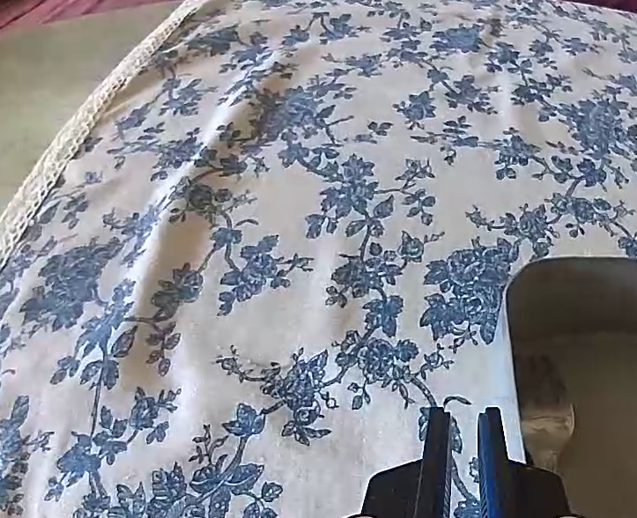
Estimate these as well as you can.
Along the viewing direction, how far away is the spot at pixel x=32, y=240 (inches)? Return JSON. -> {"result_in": 13.2}
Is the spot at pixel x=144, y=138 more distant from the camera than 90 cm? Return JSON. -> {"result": false}
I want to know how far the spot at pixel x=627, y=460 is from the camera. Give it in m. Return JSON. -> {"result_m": 0.189}
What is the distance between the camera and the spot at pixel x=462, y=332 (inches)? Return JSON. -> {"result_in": 9.8}
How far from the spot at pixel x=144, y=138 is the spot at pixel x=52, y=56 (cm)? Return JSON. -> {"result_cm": 29.5}
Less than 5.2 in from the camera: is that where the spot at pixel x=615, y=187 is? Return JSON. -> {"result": false}
